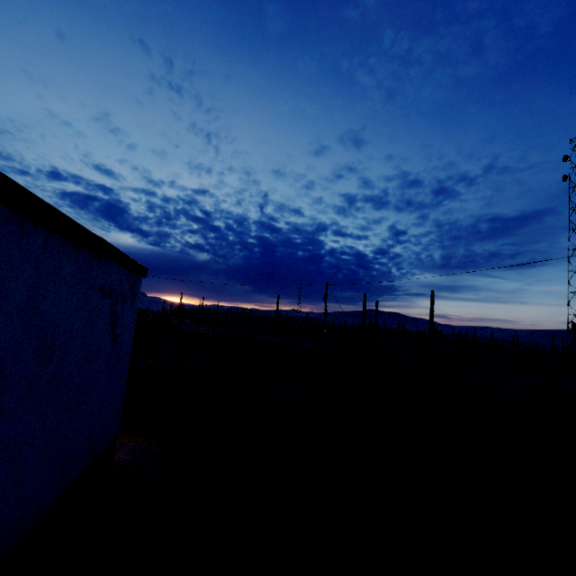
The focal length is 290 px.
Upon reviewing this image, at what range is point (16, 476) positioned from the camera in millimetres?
3562

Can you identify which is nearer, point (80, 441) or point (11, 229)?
point (11, 229)

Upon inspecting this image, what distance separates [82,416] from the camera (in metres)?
5.16

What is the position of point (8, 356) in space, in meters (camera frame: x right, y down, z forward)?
(-3.09, 0.76, 3.19)

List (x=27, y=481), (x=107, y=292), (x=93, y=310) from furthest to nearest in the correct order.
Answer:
(x=107, y=292), (x=93, y=310), (x=27, y=481)

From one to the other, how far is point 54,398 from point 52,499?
1.74 meters

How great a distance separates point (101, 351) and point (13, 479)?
2.42 meters

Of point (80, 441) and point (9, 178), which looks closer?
point (9, 178)

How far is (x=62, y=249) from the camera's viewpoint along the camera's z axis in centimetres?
396

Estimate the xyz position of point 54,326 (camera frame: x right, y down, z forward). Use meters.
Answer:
(-3.23, 0.53, 3.98)

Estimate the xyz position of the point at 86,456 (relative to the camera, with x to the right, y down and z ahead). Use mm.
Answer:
(-3885, 3259, 5562)

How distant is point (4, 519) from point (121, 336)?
3.70 meters

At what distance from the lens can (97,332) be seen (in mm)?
5383

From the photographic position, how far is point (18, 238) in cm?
312

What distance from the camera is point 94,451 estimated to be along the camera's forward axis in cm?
588

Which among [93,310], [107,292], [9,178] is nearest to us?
[9,178]

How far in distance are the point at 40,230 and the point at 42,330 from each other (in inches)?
50.7

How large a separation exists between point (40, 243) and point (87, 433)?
394cm

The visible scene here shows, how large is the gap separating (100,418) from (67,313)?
300 cm

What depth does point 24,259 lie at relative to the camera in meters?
3.26

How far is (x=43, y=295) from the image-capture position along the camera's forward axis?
367cm

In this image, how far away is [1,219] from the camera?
2863 mm

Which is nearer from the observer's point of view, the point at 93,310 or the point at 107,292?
the point at 93,310
